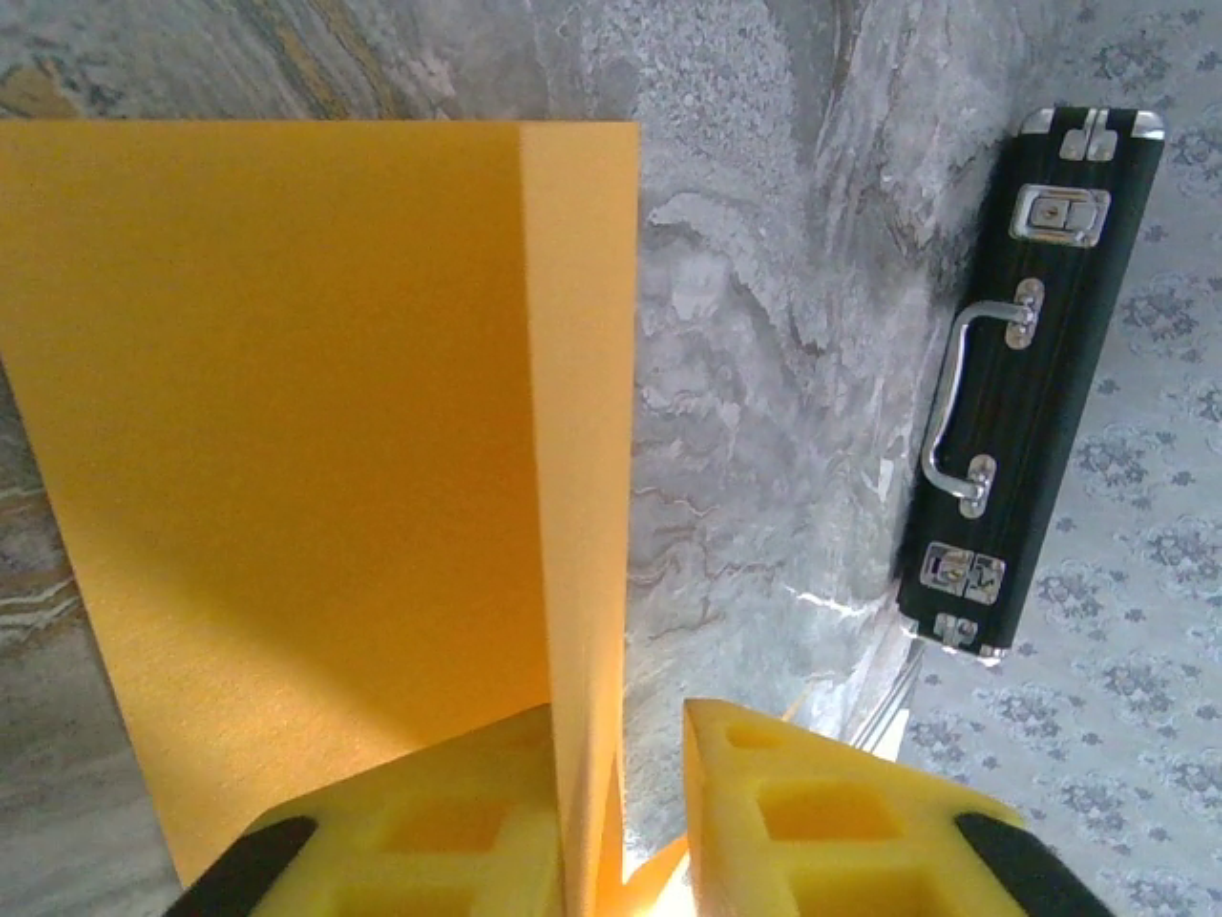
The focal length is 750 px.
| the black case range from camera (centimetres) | 36.5 |
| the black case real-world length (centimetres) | 29.1 |
